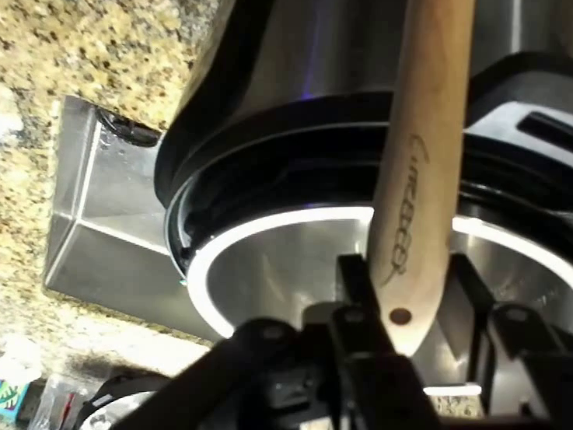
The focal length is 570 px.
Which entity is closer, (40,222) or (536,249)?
(536,249)

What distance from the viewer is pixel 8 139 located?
1.909 ft

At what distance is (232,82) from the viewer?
0.810 ft

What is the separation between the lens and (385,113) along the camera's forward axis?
198 mm

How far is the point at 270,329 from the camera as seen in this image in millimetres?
118

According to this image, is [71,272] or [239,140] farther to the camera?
[71,272]

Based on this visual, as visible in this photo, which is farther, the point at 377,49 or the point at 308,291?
the point at 308,291

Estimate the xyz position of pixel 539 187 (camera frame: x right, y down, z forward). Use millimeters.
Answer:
(92, -10, 204)

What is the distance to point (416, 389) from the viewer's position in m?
0.09

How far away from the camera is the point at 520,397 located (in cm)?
10.3

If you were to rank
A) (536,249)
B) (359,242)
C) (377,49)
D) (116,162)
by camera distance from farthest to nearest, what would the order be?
(116,162) → (359,242) → (377,49) → (536,249)

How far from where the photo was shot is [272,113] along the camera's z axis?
0.22 m

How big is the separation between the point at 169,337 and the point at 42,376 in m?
0.54

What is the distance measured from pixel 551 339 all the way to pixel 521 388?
21mm

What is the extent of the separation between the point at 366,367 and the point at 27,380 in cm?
140.6

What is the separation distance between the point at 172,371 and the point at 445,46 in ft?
3.55

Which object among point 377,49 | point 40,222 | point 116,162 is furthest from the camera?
point 116,162

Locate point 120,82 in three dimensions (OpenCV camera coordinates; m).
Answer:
(-0.138, -0.110, 0.484)

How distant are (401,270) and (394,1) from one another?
0.14m

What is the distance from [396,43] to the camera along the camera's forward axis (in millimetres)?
226

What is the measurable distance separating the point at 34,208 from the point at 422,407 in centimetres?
68.2

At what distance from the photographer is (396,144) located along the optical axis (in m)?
0.15

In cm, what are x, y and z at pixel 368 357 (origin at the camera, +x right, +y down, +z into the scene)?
(1.5, 2.6, 10.3)
